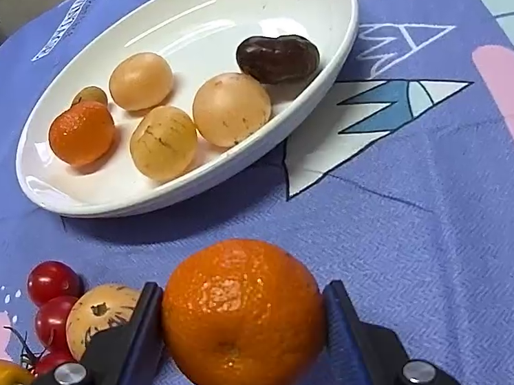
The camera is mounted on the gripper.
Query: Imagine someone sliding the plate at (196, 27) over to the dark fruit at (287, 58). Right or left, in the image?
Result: Right.
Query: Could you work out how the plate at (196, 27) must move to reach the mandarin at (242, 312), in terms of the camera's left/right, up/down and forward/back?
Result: Right: 0.042m, then down: 0.164m, then back: 0.239m.
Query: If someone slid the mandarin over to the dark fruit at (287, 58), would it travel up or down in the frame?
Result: Up.
